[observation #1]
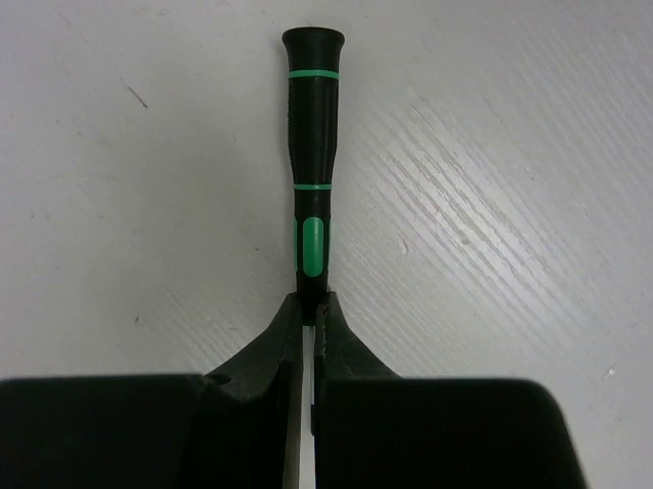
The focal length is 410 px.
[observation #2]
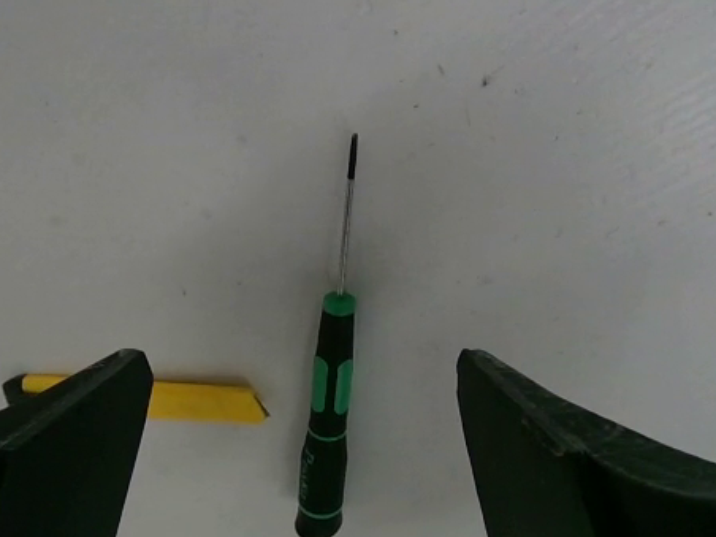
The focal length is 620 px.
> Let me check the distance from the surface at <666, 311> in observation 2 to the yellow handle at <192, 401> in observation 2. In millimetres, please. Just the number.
152
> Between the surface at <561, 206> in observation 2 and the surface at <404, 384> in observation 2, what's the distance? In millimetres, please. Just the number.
74
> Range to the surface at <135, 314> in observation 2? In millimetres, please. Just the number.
201
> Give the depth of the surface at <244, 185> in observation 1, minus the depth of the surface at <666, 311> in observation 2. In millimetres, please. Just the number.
-37
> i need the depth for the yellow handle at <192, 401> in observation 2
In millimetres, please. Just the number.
211
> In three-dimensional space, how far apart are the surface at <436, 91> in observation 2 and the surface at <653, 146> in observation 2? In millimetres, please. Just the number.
55
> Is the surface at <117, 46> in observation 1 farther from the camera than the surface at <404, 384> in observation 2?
no
